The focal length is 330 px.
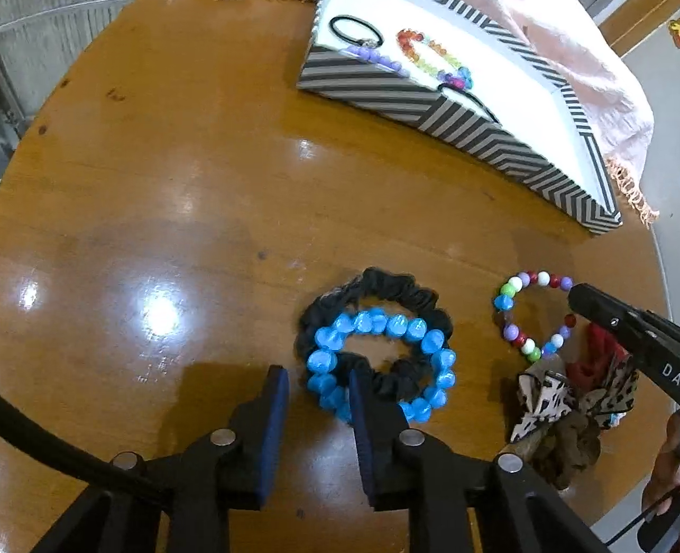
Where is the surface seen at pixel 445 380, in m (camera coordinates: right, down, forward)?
(0.047, 0.046, 0.134)

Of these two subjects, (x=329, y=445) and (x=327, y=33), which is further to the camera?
(x=327, y=33)

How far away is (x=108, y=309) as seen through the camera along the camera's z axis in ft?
0.357

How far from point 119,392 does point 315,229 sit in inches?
4.45

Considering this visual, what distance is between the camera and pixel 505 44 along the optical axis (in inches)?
11.18

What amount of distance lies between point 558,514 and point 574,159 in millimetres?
390

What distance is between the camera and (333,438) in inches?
5.00

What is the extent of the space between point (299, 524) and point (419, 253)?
145 mm

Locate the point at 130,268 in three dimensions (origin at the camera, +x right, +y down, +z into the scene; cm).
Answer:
(-8.8, -0.5, 11.7)

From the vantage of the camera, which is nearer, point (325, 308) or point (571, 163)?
point (325, 308)

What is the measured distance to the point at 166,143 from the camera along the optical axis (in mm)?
137

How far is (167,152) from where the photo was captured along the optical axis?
13.6 cm

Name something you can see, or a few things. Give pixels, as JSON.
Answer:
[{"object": "blue bracelet", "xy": [380, 361]}]

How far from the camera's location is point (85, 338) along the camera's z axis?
0.102 m

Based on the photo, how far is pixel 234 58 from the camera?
166 mm

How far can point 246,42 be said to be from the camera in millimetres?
174

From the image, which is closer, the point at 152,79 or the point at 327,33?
the point at 152,79

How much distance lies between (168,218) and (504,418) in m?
0.208
